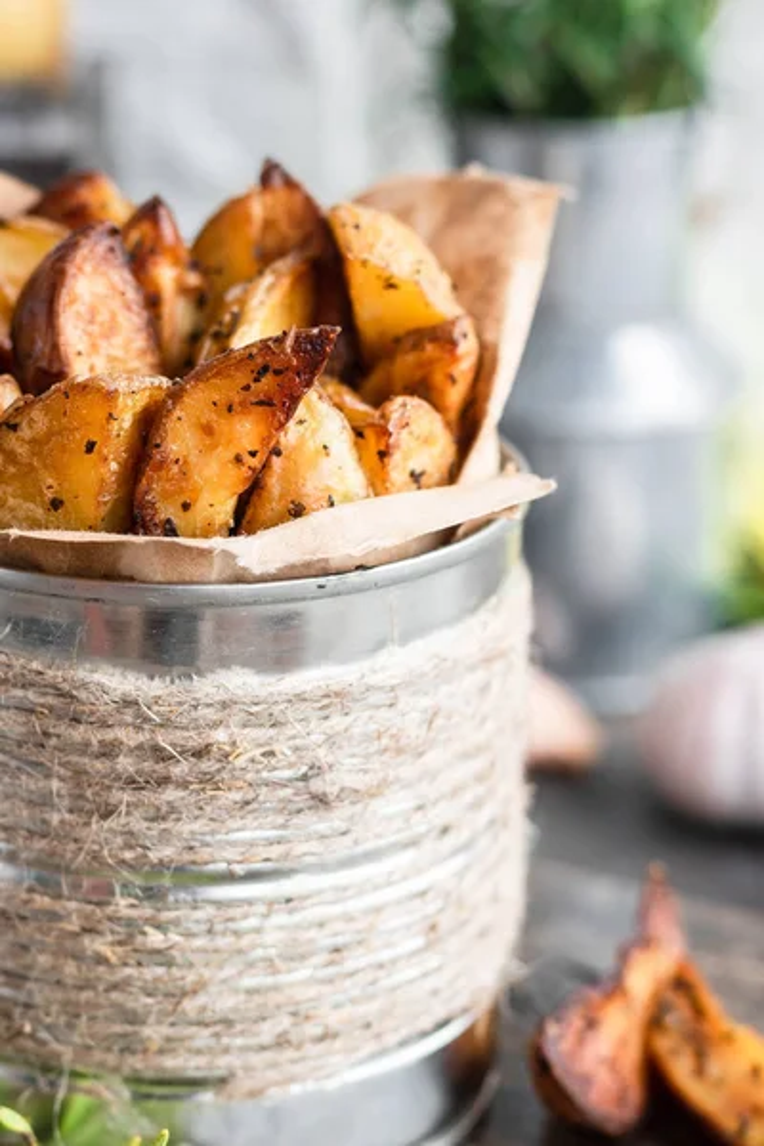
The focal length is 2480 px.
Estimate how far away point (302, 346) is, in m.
0.369
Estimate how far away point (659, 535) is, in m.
0.685
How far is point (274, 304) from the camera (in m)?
0.404
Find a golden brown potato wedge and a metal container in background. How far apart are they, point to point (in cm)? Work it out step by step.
Golden brown potato wedge: at (612, 1026), depth ≈ 43.3 cm
Metal container in background: at (614, 405), depth ≈ 66.5 cm
Difference in the image plane ≈ 12.6 cm
Depth difference = 66.5 - 43.3 = 23.2 cm
Straight-line distance = sqrt(difference in the image plane^2 + depth difference^2) = sqrt(12.6^2 + 23.2^2) = 26.4 cm
